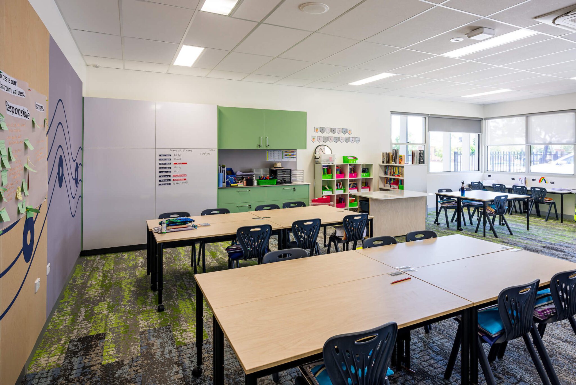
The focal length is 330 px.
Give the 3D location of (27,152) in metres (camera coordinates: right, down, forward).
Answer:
(-1.85, -0.28, 2.38)

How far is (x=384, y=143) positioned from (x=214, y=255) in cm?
545

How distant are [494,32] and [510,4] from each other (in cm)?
77

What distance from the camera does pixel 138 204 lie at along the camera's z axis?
552cm

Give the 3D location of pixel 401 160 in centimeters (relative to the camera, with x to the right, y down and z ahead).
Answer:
(276, -78, 812)

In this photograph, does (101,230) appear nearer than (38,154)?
No

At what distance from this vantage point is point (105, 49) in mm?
4777

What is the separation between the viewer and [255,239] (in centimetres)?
364

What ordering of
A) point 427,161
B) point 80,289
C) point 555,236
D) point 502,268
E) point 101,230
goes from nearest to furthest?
1. point 502,268
2. point 80,289
3. point 101,230
4. point 555,236
5. point 427,161

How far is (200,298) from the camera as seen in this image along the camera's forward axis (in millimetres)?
2361

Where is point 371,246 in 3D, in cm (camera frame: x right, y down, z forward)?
(80, 52, 321)

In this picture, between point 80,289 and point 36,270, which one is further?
point 80,289

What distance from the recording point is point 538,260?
8.89 ft

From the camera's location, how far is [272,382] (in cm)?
234

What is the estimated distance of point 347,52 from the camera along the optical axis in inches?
193

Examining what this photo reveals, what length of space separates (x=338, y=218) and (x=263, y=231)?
47.5 inches

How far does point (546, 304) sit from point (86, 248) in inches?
226

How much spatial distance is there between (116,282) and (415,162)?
23.1 feet

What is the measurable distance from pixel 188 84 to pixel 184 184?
1.95 m

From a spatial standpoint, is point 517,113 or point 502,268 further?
point 517,113

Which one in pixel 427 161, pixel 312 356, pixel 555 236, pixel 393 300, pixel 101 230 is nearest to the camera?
pixel 312 356

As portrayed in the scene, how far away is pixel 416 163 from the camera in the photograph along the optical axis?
8.34 meters

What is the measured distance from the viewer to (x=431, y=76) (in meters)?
6.37
